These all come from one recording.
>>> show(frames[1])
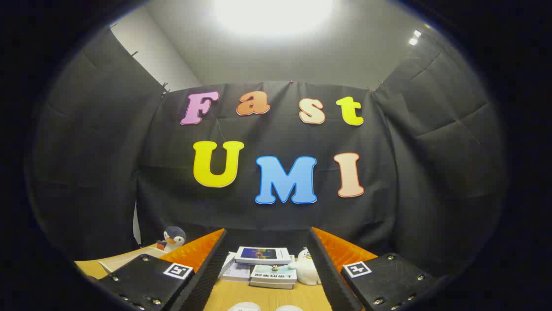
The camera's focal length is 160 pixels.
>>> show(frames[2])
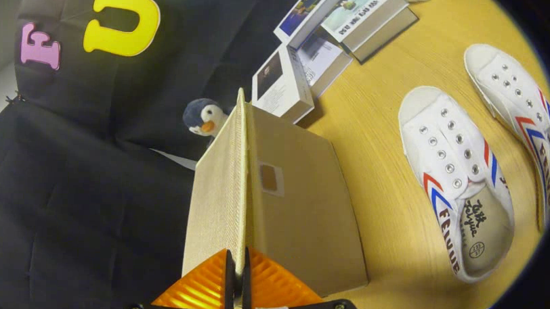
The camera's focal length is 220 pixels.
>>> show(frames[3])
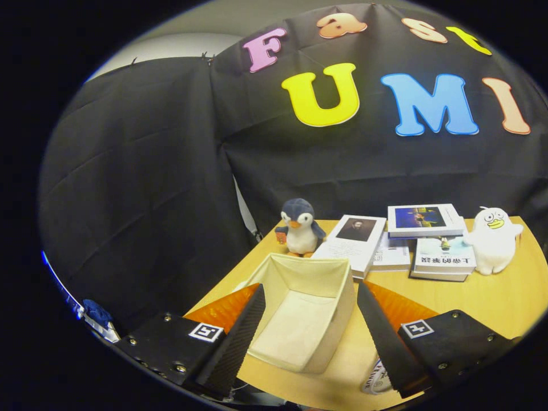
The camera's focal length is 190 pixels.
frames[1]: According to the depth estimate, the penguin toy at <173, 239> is 48.0 centimeters from the camera.
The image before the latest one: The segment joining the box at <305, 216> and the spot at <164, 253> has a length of 83.8 centimeters.
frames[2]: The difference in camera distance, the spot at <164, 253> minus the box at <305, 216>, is 54.7 centimeters.
